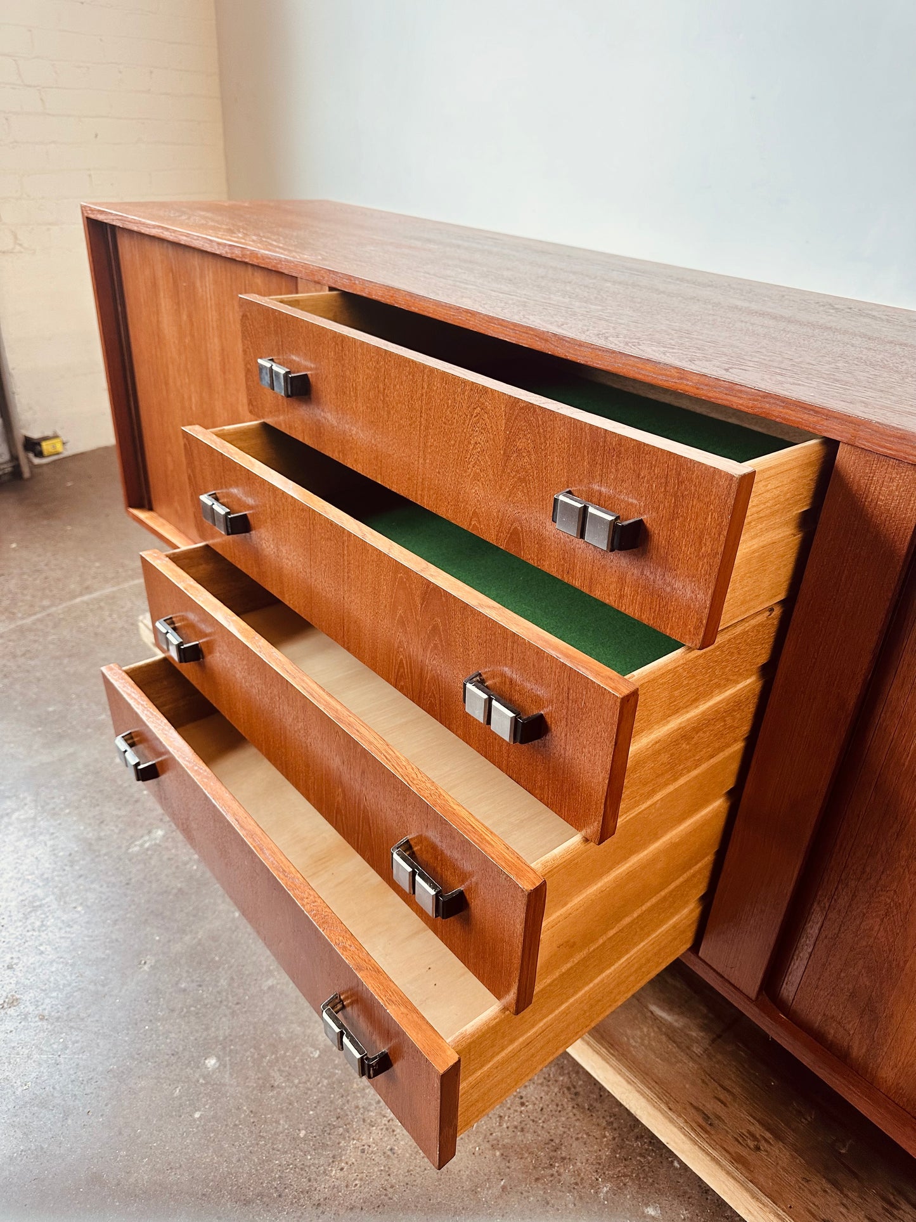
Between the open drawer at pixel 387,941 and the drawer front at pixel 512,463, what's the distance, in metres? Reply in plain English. The distance is about 0.495 m.
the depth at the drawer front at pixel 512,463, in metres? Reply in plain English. 1.061 m, roughly.
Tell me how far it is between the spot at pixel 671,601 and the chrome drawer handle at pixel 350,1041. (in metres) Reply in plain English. My estimate is 0.474 m.
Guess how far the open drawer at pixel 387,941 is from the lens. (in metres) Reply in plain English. Looks like 1.182 m.
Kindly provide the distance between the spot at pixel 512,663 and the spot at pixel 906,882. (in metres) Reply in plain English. They're about 0.391 m apart.
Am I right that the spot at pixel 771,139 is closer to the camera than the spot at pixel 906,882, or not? No
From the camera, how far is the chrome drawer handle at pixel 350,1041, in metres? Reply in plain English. About 1.031 m from the camera.
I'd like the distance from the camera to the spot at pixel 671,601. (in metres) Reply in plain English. The camera is 0.959 m from the spot at pixel 671,601.
